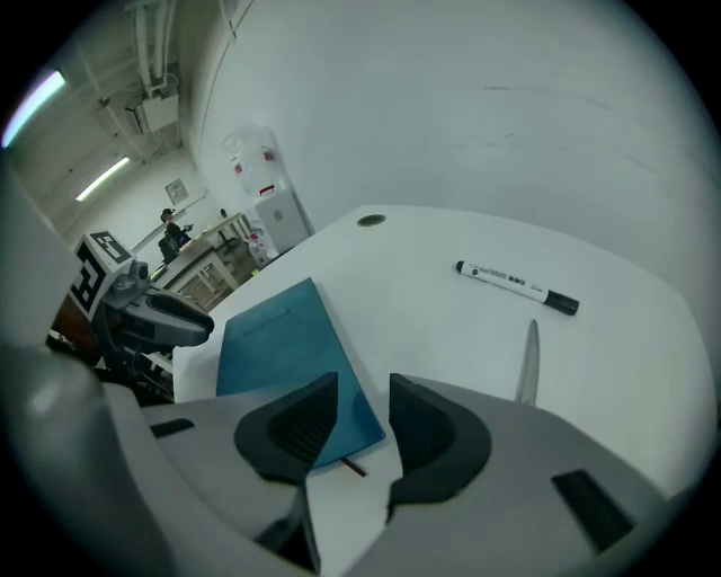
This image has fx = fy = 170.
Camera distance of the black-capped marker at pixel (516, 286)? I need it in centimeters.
Approx. 16 centimeters.
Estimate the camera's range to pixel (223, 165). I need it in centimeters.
Approx. 147 centimeters.
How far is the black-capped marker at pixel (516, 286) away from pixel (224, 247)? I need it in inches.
Approx. 162 inches.
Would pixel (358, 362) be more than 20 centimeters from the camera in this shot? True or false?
False.
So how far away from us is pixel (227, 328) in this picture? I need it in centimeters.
Approx. 21 centimeters.
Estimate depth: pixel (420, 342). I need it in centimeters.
Approx. 15 centimeters.
